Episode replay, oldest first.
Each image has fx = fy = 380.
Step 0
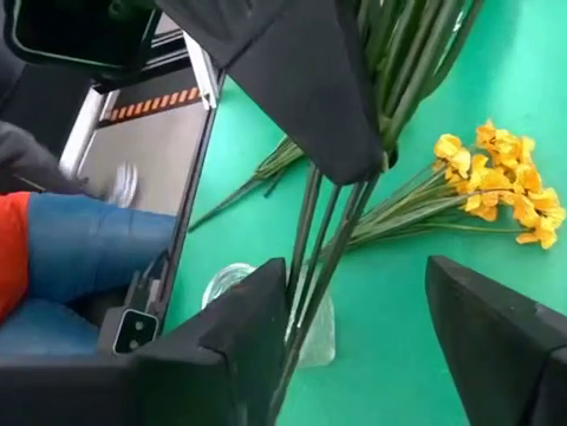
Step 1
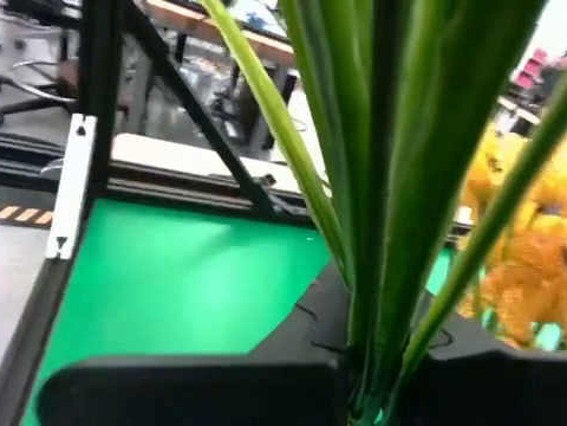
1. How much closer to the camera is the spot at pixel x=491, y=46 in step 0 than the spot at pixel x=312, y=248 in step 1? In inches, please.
6.4 inches.
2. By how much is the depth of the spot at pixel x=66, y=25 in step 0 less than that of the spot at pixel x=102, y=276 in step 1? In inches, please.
10.6 inches.
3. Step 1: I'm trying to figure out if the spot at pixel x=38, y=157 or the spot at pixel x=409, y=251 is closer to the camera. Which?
The spot at pixel x=409, y=251.
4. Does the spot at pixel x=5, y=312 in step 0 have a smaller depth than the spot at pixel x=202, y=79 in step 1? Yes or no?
Yes.
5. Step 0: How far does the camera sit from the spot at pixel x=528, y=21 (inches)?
Roughly 14.8 inches.
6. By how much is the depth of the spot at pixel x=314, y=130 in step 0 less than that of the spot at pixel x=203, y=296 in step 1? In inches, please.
13.4 inches.
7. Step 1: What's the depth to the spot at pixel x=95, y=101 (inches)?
Roughly 16.4 inches.
